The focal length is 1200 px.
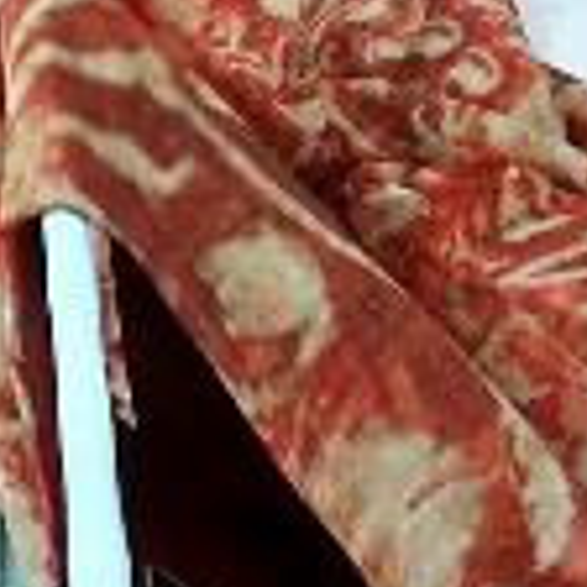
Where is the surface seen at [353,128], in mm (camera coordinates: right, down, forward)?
(24, -68, 529)

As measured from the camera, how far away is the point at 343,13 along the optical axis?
591 mm

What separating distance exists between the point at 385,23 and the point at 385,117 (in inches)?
2.49

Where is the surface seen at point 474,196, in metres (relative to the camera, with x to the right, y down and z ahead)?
(0.068, -0.036, 0.485)

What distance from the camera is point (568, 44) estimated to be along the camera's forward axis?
0.618m

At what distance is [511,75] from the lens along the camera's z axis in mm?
558

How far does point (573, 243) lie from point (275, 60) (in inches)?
9.24

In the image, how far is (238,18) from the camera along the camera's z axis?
0.661 metres

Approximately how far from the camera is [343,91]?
53.6 cm

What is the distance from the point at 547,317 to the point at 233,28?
0.290 metres

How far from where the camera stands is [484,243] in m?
0.464

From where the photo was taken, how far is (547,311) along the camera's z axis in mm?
441

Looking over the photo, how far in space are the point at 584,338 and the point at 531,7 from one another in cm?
25.9

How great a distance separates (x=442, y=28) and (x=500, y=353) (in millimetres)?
204

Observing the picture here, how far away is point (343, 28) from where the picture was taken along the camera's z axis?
22.82 inches

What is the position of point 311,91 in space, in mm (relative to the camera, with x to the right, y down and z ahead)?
(7, -86, 544)

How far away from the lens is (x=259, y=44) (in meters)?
0.648

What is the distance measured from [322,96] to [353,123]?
1.9 centimetres
